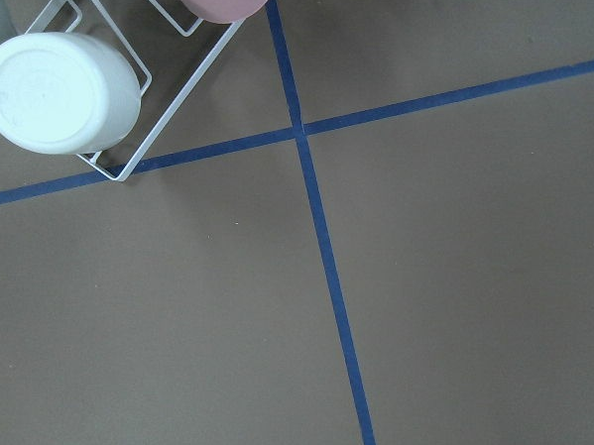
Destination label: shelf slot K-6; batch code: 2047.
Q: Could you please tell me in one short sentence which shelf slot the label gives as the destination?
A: The label gives shelf slot K-6 as the destination.
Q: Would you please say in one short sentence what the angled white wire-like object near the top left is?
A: It appears to be a white wire rack.
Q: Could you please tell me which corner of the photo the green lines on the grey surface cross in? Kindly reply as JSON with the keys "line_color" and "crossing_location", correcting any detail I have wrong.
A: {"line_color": "blue, not green", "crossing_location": "upper middle of the photo, not a corner"}
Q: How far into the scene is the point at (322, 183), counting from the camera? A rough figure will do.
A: 0.38 m
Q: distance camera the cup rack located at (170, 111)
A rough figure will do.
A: 0.37 m
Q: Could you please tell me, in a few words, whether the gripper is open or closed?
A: Can't tell; no gripper visible.
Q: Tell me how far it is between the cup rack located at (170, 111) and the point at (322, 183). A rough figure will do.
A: 0.14 m
